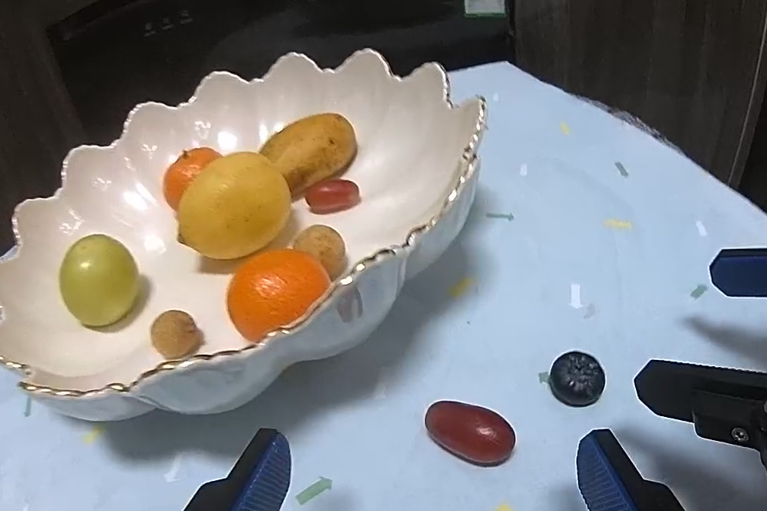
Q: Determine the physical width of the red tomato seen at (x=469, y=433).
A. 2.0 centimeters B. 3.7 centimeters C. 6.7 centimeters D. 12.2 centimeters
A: A.
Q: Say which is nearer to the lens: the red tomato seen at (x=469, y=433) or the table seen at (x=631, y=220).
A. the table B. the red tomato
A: B.
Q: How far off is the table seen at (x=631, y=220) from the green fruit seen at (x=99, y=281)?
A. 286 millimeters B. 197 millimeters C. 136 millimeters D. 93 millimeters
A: A.
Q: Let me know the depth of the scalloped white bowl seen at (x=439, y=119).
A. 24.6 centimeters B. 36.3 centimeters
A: A.
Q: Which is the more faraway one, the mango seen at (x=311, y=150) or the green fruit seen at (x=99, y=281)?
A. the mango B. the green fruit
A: A.
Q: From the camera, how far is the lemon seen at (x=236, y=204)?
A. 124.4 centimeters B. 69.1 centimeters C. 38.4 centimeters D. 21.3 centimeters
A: D.
